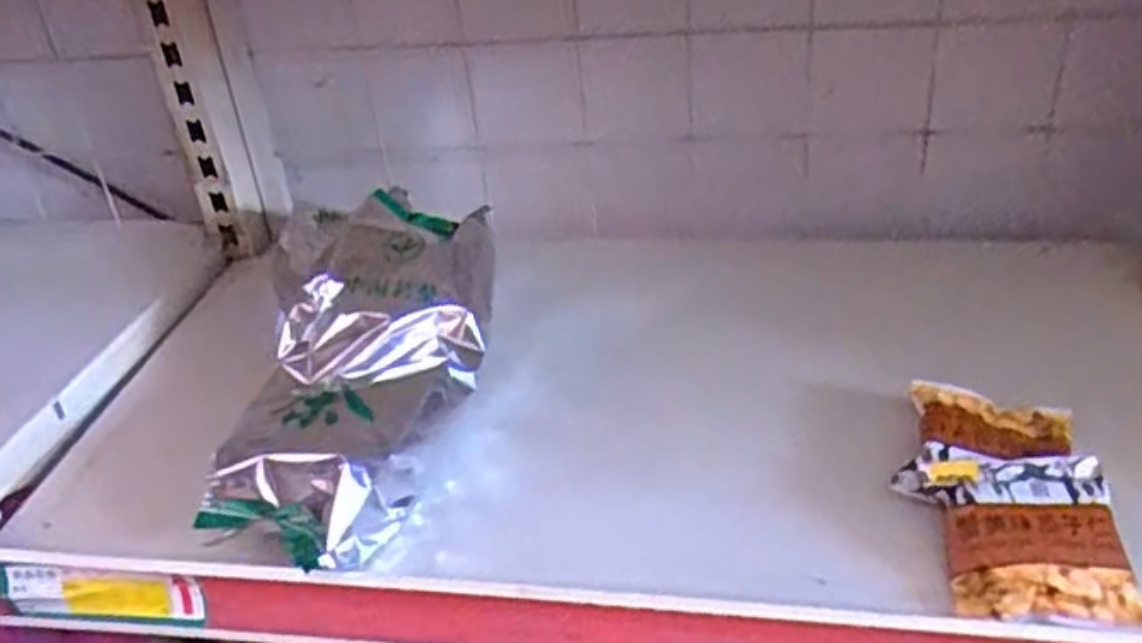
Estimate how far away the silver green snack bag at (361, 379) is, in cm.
48.2
